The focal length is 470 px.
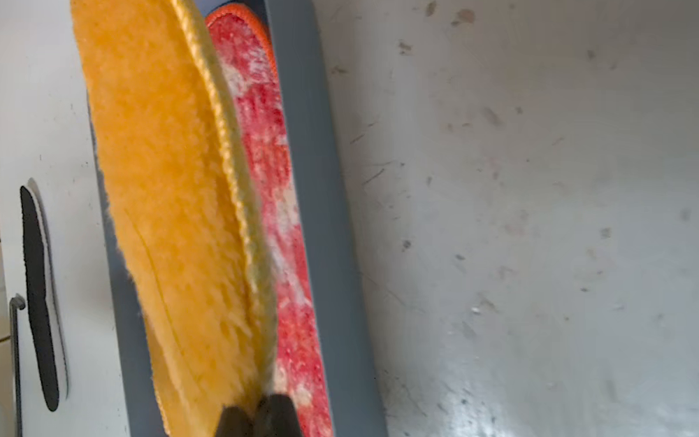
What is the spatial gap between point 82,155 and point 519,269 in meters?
0.35

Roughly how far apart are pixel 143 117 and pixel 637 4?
0.14 metres

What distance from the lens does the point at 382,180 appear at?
0.21 m

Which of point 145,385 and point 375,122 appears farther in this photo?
point 145,385

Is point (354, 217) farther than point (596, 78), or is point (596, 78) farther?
point (354, 217)

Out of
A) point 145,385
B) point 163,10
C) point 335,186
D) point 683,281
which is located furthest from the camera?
point 145,385

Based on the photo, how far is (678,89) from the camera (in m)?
0.15

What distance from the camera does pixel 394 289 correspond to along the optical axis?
0.696 feet

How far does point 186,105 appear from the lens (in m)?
0.09

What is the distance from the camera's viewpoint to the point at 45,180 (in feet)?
1.40

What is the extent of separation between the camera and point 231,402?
3.98 inches

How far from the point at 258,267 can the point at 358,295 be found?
0.13 metres

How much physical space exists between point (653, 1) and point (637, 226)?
62 mm

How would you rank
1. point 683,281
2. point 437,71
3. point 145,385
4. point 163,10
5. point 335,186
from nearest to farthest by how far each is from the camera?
1. point 163,10
2. point 683,281
3. point 437,71
4. point 335,186
5. point 145,385

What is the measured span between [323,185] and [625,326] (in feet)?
0.36

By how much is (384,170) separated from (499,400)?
9.0cm

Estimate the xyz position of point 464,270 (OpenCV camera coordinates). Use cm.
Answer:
(4.1, 1.7, 19.5)

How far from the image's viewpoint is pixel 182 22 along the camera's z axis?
0.280ft

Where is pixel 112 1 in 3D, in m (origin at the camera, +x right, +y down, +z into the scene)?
(-0.056, -0.048, 0.099)

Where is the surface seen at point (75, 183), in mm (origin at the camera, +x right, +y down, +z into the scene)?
(-249, -28, 385)

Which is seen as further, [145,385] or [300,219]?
[145,385]

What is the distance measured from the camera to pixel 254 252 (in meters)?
0.09

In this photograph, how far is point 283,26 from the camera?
0.20 m
